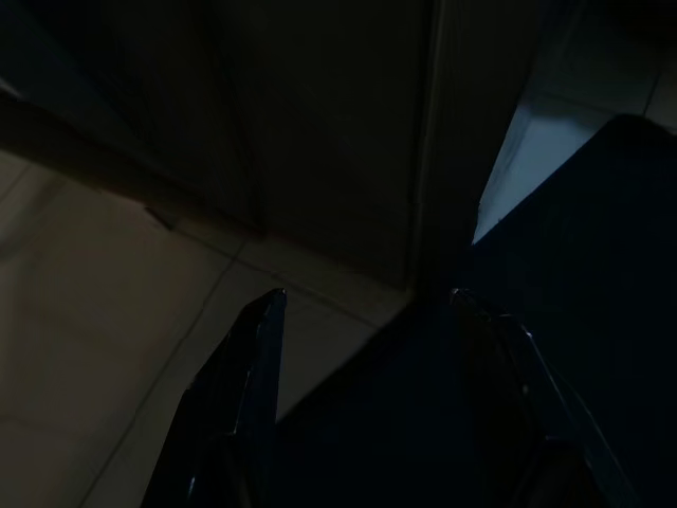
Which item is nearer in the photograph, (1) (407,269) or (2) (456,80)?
(2) (456,80)

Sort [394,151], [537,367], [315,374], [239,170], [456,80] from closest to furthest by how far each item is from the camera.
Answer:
1. [537,367]
2. [456,80]
3. [394,151]
4. [239,170]
5. [315,374]

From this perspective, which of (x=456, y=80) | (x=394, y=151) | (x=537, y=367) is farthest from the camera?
(x=394, y=151)

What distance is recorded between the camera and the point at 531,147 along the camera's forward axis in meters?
0.791

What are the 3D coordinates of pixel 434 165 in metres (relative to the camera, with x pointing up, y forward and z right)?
(0.068, 0.333, 0.075)

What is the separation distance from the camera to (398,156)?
1.117ft

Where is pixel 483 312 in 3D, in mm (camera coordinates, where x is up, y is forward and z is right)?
(-13, 91, 31)

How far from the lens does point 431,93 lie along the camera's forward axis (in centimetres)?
25.9

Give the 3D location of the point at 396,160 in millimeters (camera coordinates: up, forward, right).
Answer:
(75, 346, 47)

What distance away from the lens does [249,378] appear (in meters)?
0.075

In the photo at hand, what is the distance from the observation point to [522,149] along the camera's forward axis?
795 millimetres

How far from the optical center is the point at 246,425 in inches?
2.73

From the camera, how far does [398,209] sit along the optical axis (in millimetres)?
428

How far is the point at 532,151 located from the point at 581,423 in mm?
816

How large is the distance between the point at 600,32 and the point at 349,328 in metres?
0.760

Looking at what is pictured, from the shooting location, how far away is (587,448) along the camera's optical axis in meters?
0.063

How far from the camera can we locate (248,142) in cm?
45.0

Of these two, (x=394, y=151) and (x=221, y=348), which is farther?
(x=394, y=151)

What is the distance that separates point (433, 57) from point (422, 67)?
0.011m

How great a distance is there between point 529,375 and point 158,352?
0.776 m

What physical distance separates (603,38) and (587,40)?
0.088ft

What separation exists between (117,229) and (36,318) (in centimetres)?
22.5

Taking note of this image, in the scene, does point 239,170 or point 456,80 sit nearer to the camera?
point 456,80
